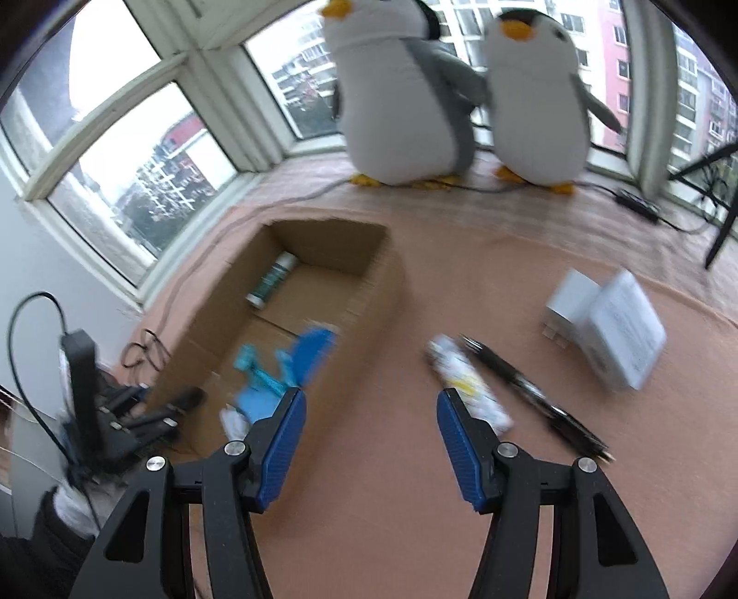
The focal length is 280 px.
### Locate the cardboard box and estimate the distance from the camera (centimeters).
(369, 294), 18.3 centimeters

